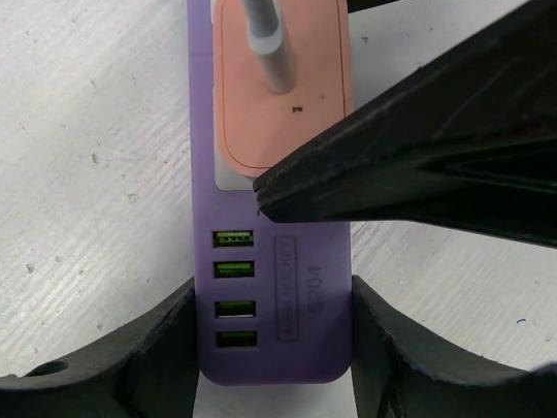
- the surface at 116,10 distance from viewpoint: 0.147 m
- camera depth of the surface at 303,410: 0.159 m
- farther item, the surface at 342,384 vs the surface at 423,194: The surface at 342,384
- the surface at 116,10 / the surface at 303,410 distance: 0.167 m
